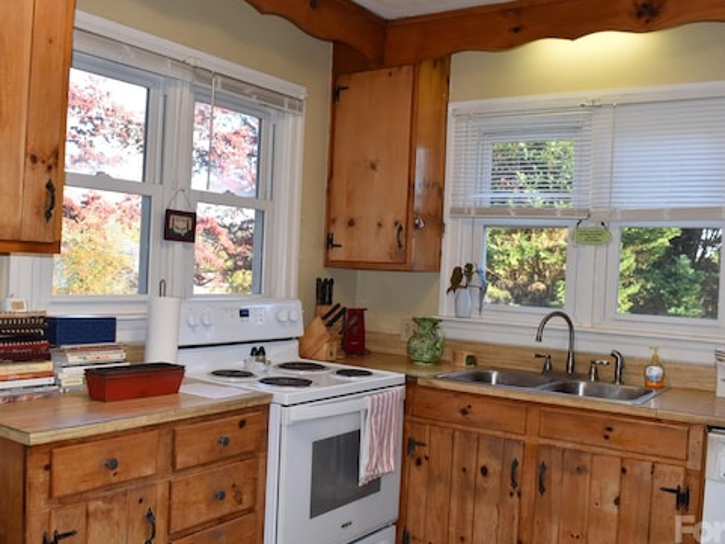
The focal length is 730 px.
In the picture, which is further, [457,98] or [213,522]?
[457,98]

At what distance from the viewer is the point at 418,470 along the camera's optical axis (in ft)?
10.2

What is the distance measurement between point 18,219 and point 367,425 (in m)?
1.45

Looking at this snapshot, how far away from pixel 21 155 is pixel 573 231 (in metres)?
2.36

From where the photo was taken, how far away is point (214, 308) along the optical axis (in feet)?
9.75

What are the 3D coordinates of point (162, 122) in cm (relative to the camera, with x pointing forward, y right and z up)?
(296, -81, 61)

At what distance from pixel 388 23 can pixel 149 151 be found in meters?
1.52

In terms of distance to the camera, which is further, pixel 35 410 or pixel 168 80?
pixel 168 80

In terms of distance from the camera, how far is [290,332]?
3.36m

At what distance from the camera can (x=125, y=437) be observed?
203 cm

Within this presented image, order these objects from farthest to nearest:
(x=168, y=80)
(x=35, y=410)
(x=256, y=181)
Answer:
(x=256, y=181) > (x=168, y=80) > (x=35, y=410)

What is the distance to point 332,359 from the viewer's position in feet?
11.3

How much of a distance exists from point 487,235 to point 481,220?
0.27 feet

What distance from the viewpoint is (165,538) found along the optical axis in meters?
2.16

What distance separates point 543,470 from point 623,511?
1.03 ft

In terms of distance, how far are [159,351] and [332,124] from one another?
5.34 feet

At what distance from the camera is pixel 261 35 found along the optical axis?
334 cm

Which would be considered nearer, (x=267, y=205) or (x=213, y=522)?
(x=213, y=522)

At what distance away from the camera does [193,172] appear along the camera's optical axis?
3.12 metres

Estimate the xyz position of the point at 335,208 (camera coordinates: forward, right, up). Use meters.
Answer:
(3.72, -0.14, 0.32)

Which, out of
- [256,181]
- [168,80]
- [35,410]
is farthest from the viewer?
[256,181]

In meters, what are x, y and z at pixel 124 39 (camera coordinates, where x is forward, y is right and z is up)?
(2.70, -0.88, 0.86)

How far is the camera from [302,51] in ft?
11.8
